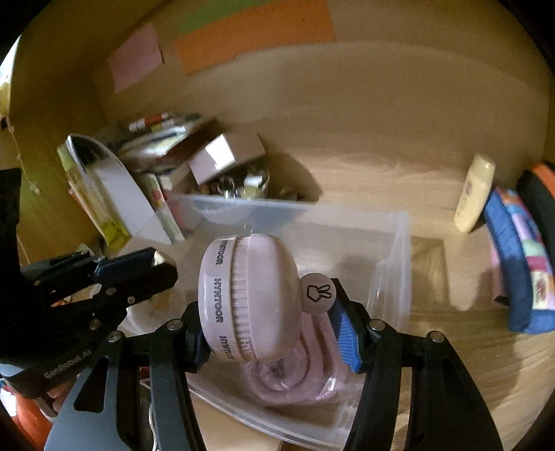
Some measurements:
how far behind the spot at pixel (x=398, y=261), depth-wise, is the spot at pixel (x=454, y=287)?
=> About 2.6 cm further away.
Is the spot at pixel (x=340, y=151) more remote from the camera than the spot at pixel (x=347, y=254)? Return a boolean.
=> true
Guess how far the spot at pixel (x=417, y=304) is from the lens.
=> About 16.1 cm from the camera.
What is the Euclidean distance between the spot at pixel (x=417, y=304) and the spot at pixel (x=398, y=261)?
=> approx 7.4 cm
